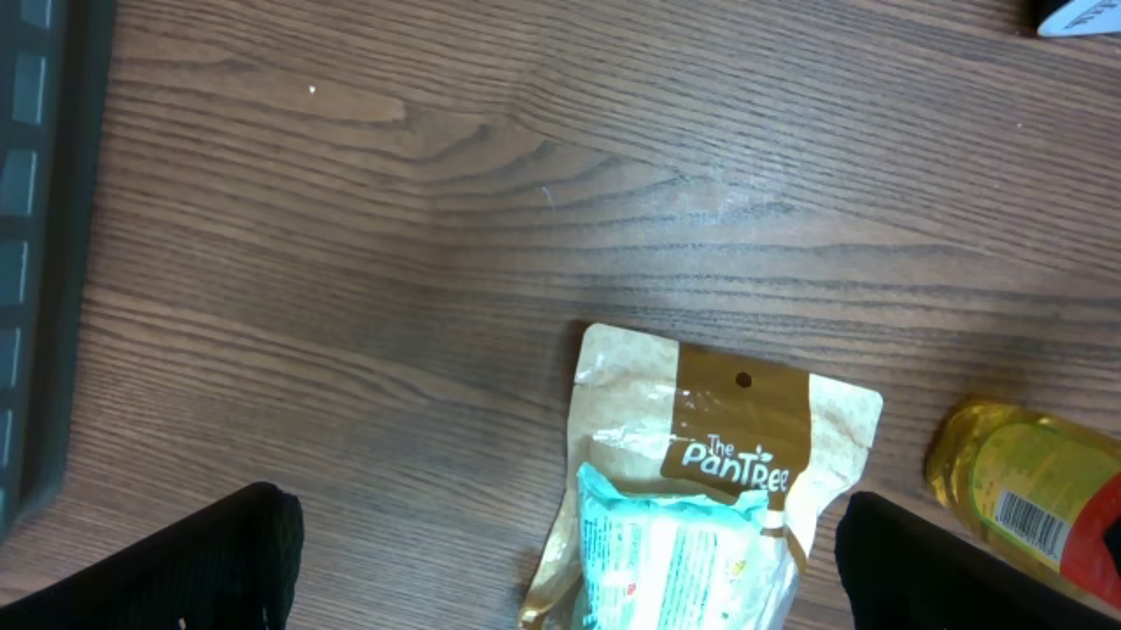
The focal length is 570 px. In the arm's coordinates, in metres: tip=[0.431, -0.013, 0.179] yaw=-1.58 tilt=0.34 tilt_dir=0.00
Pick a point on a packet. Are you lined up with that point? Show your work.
Packet: at (697, 420)
Where the gripper would land: (561, 340)
Error right in the picture ~ 0.059 m
Error up in the picture ~ -0.028 m
Picture right, in the arm's axes = (cos(yaw), sin(yaw)) = (cos(-1.58), sin(-1.58)) = (-0.009, -1.000)
Picture up, in the arm's axes = (-sin(yaw), cos(yaw)) = (1.000, -0.009)
Move = error right * picture right + error up * picture up = 0.059 * (-0.009, -1.000) + (-0.028) * (1.000, -0.009) = (-0.029, -0.059) m
Target = tip + move = (0.431, -0.013) + (-0.029, -0.059) = (0.402, -0.072) m
Distance to move = sqrt((-0.029)**2 + (-0.059)**2) = 0.066 m
Lined up (within 0.02 m)? 0.066 >= 0.02, so no
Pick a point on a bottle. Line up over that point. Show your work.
Bottle: at (1022, 466)
Where the gripper would land: (561, 340)
Error right in the picture ~ 0.188 m
Error up in the picture ~ -0.042 m
Picture right, in the arm's axes = (cos(yaw), sin(yaw)) = (cos(-1.58), sin(-1.58)) = (-0.009, -1.000)
Picture up, in the arm's axes = (-sin(yaw), cos(yaw)) = (1.000, -0.009)
Move = error right * picture right + error up * picture up = 0.188 * (-0.009, -1.000) + (-0.042) * (1.000, -0.009) = (-0.044, -0.188) m
Target = tip + move = (0.431, -0.013) + (-0.044, -0.188) = (0.387, -0.201) m
Distance to move = sqrt((-0.044)**2 + (-0.188)**2) = 0.193 m
Lined up already (within 0.02 m)? 0.193 >= 0.02, so no
